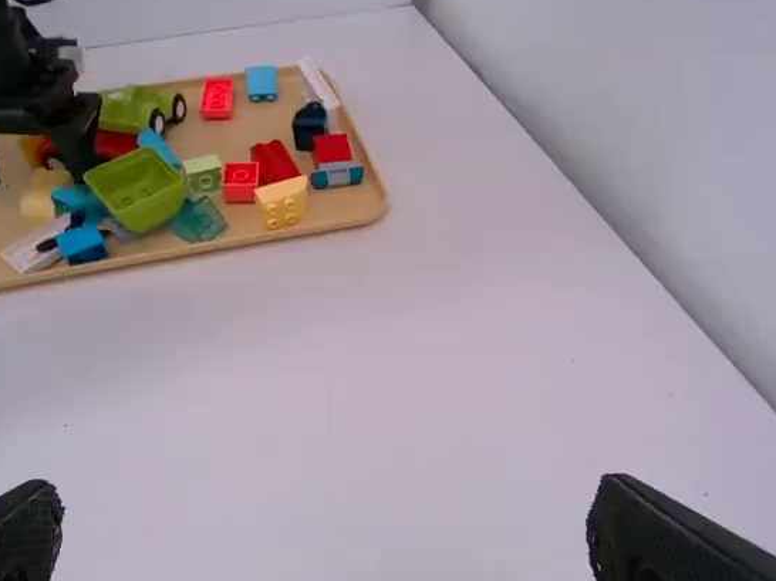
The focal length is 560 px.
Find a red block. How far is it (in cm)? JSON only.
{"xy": [240, 176], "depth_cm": 49.9}
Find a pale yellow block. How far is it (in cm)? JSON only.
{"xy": [282, 199], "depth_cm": 46.7}
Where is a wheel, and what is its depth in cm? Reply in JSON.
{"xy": [179, 110], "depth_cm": 57.8}
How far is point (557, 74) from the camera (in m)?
0.557
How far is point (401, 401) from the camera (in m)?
0.384
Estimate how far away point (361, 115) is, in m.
0.603
